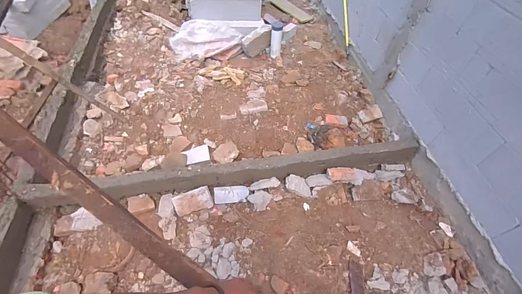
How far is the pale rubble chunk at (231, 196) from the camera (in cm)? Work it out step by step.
Opposite edges: (213, 196), (249, 193)
Actual size ≈ 20.4 cm
Size in pixels = √((249 − 213)² + (196 − 193)²) = 36 px
Focal length ≈ 270 px
Depth = focal length × actual size ÷ size in pixels = 270 × 20.4 ÷ 36 = 153.0 cm
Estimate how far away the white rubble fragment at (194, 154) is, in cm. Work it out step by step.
Opposite edges: (181, 153), (208, 147)
Actual size ≈ 17.6 cm
Size in pixels = √((208 − 181)² + (153 − 147)²) = 28 px
Depth = focal length × actual size ÷ size in pixels = 270 × 17.6 ÷ 28 = 169.7 cm
